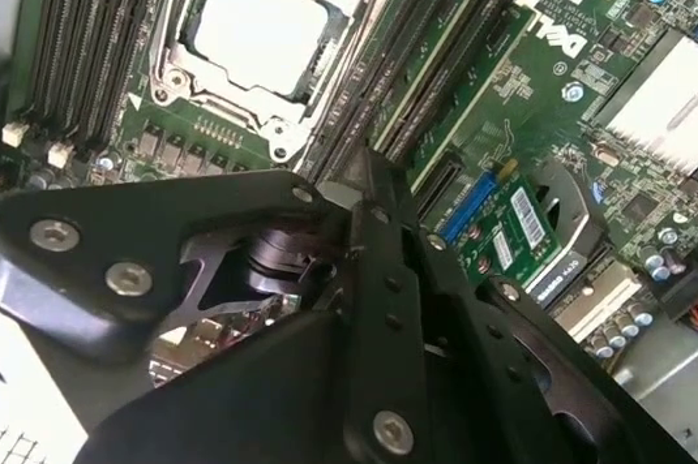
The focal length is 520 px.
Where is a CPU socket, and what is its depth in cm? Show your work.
Location: (274, 3)
Opposite edges: (162, 4), (360, 53)
Apparent span = √((360 − 162)² + (53 − 4)²) = 204 px
Real span ≈ 7.8 cm
Depth = focal length × real span ÷ apparent span = 520 × 7.8 ÷ 204 = 19.9 cm
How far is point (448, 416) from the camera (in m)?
0.081
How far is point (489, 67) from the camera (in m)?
0.176
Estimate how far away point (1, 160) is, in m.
0.245
